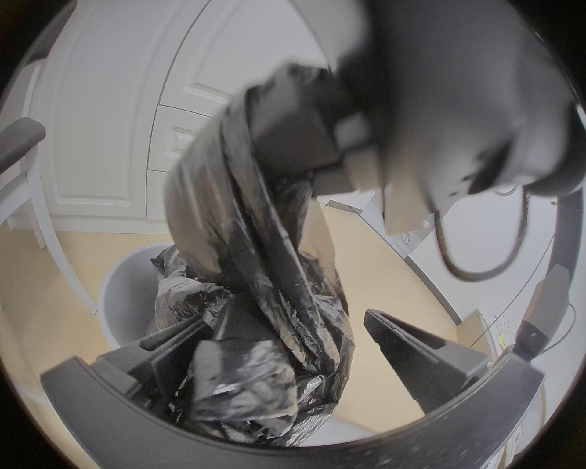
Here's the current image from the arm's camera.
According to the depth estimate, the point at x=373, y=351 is 55.3 centimeters from the camera.
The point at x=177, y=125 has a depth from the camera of 30.7 centimeters.
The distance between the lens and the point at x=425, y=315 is 100.0 centimeters.
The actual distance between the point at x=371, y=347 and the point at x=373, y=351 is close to 1.8 centimeters.
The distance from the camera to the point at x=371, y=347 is 56.7 centimeters.
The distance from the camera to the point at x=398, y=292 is 106.5 centimeters.
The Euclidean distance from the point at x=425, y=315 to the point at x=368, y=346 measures 92.0 centimeters.
